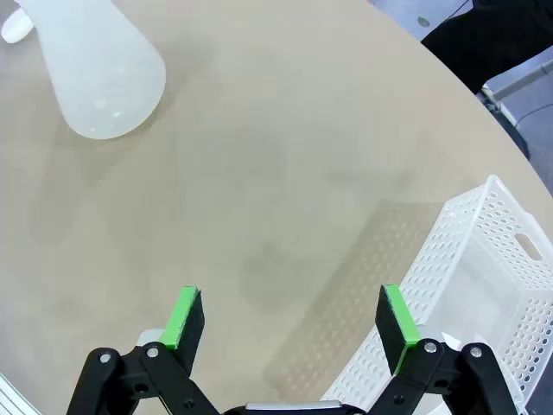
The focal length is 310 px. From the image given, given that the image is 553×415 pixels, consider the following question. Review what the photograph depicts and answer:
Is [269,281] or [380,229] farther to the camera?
[380,229]

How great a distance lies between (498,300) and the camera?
294 millimetres

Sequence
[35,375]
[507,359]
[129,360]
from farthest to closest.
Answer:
1. [507,359]
2. [35,375]
3. [129,360]

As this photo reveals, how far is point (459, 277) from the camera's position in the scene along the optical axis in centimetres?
28.8

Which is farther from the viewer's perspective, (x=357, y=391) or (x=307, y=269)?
(x=307, y=269)

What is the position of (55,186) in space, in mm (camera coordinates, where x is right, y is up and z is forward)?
(-202, 25, 237)

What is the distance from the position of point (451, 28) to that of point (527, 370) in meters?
0.870

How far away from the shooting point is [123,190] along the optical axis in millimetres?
247

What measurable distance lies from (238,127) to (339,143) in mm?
93

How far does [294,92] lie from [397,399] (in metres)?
0.271

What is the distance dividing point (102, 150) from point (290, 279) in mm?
202

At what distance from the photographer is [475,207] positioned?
0.230m

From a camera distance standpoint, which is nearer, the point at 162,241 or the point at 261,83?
the point at 162,241

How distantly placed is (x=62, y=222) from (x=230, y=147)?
6.55 inches

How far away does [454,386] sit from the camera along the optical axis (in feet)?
0.270

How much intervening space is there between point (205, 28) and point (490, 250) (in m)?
0.390

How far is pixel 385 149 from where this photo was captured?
292mm

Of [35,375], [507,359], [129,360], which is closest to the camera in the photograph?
[129,360]

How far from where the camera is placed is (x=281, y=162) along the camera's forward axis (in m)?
0.273

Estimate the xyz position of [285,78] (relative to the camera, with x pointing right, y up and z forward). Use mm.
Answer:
(8, 131, 285)

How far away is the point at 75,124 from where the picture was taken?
8.88 inches

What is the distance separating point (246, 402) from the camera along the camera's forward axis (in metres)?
0.239

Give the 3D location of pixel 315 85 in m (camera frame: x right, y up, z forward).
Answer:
(0.037, 0.126, 0.289)
